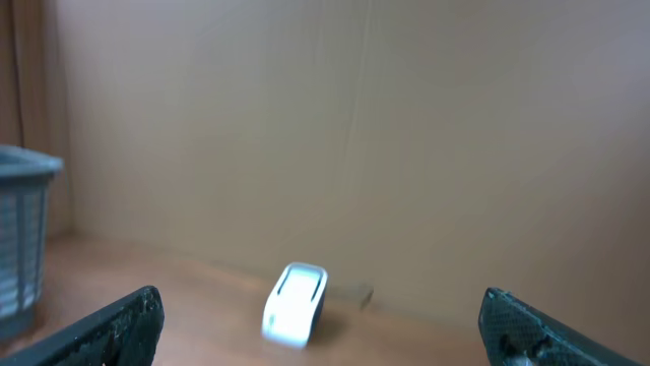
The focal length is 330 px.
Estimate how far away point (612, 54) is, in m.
0.52
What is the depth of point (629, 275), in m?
0.56
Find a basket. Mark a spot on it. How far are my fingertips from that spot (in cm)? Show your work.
Where the fingertips would meet: pixel (321, 303), depth ≈ 9.5 cm
Basket: pixel (30, 168), depth ≈ 48.1 cm
Ahead = object depth − fingertip depth = 48.1 − 9.5 = 38.6 cm
Right of the fingertips ≈ -42.9 cm
Down from the fingertips ≈ -5.5 cm
Total distance = √(ahead² + right² + down²) = √(38.6² + (-42.9)² + (-5.5)²) = 58.0 cm
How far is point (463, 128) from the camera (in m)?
0.61
